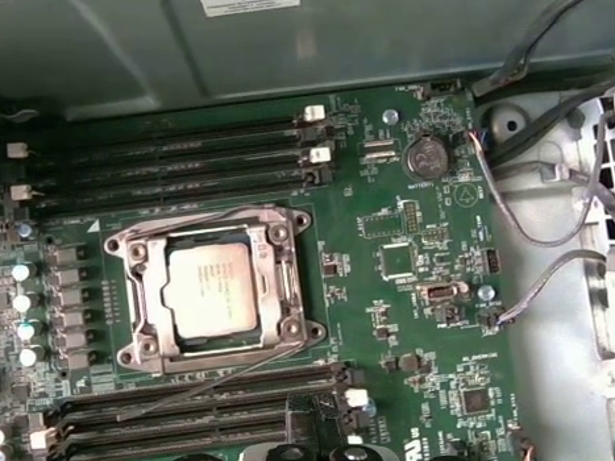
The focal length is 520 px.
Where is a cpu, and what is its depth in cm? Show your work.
Location: (213, 294)
Opposite edges: (162, 297), (253, 285)
Span in pixels = sqrt((253 - 162)^2 + (297 - 285)^2) = 92 px
Real span: about 4.5 cm
Distance = focal length * real span / span in pixels = 520 * 4.5 / 92 = 25.4 cm
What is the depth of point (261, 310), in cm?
25.2
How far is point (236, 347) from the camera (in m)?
0.26
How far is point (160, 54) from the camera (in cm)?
19.5
